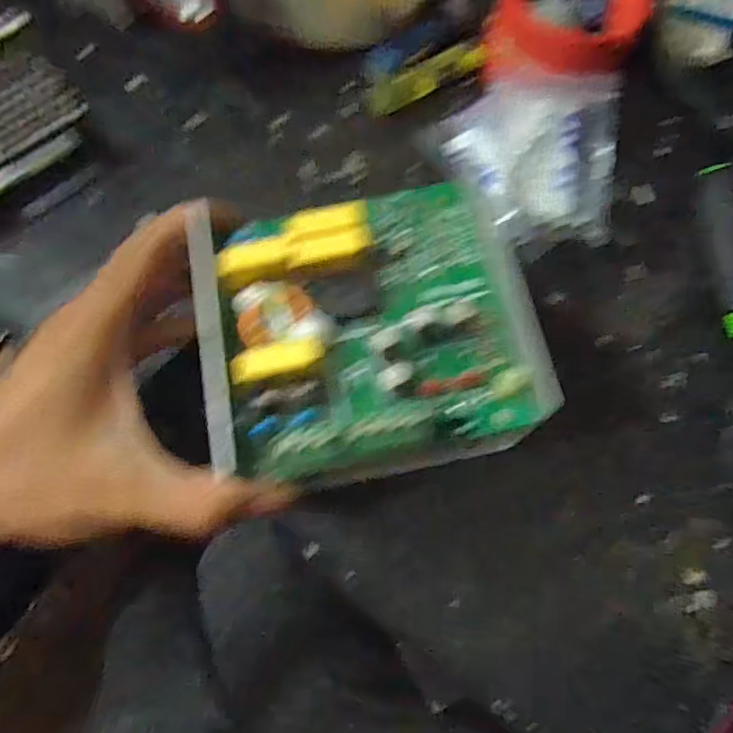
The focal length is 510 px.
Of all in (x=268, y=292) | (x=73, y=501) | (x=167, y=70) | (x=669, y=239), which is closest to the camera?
(x=73, y=501)

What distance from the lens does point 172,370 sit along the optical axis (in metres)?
0.186

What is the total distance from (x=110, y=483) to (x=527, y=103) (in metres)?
0.285

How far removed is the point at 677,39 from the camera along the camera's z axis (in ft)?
1.094

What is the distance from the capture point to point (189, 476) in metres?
0.177

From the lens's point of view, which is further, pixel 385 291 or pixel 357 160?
pixel 357 160

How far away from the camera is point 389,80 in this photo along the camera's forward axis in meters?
0.314

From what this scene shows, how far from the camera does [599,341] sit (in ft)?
0.886

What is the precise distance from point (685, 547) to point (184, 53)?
1.273ft

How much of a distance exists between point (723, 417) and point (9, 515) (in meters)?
0.310

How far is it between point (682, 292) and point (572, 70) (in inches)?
5.46

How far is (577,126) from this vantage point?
0.929 feet

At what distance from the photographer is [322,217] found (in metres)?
0.195

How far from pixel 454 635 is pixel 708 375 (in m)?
0.182

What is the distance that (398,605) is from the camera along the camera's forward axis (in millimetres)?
237

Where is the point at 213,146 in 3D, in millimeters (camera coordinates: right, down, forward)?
(-89, -127, 301)

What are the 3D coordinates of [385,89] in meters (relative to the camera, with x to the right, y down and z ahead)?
(0.011, -0.168, 0.313)

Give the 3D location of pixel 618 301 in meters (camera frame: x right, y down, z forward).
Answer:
(0.136, -0.035, 0.275)

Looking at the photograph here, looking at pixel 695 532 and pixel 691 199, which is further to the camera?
pixel 691 199

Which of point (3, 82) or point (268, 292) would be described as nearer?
point (268, 292)

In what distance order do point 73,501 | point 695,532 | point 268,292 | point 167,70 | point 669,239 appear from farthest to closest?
point 167,70
point 669,239
point 695,532
point 268,292
point 73,501

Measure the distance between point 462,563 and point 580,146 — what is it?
0.759 ft

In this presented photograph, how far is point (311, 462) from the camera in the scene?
0.183m
